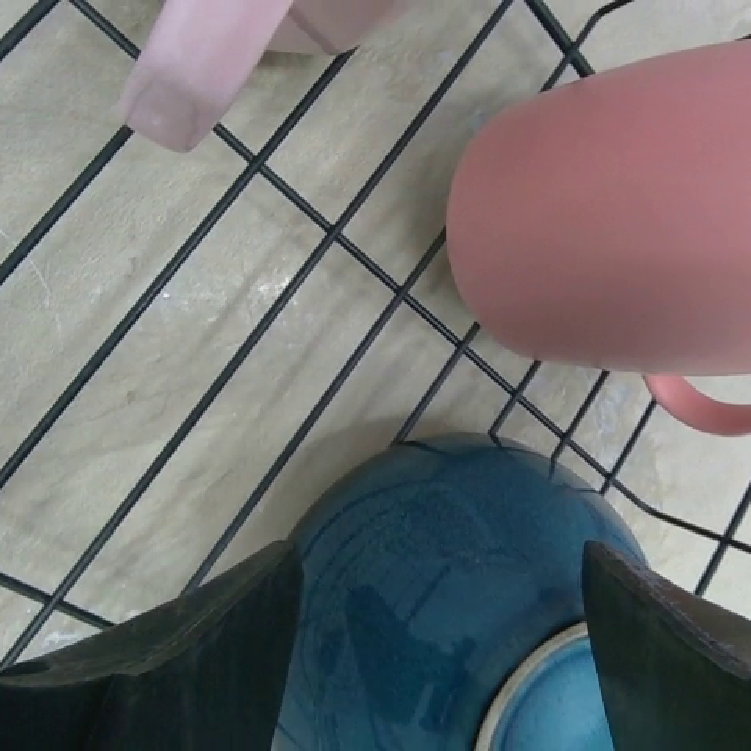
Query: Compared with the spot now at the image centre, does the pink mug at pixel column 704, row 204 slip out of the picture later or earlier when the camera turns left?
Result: earlier
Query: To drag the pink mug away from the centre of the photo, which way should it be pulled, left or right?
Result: right
